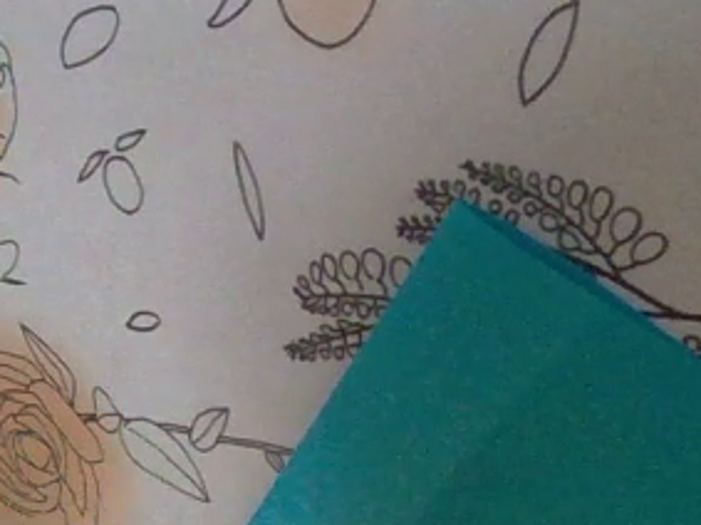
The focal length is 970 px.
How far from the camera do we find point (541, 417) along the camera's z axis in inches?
2.91

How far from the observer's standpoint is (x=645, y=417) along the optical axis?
7.0 centimetres

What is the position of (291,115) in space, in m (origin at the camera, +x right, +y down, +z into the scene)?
(-0.005, -0.012, 0.081)

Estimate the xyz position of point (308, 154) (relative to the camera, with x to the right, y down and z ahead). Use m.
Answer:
(-0.004, -0.009, 0.081)

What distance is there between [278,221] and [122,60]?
21mm

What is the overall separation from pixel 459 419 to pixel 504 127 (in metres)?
0.02

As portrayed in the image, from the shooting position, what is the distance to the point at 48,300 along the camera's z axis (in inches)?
3.96

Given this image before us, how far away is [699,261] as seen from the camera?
0.223ft

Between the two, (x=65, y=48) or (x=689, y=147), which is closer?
(x=689, y=147)

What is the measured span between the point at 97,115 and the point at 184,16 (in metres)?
0.01

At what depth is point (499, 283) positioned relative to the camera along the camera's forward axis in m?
0.07

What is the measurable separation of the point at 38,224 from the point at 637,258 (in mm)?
60

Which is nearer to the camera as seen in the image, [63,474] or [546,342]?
[546,342]

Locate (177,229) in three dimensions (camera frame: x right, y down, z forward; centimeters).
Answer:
(-1.6, -0.3, 9.0)

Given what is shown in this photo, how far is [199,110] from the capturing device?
3.38 inches

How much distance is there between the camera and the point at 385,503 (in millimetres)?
83

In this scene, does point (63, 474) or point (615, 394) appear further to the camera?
point (63, 474)

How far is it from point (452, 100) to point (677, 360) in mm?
25

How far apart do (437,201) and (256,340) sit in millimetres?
23

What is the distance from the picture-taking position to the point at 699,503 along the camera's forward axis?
2.72 inches

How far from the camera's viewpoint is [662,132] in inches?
2.65
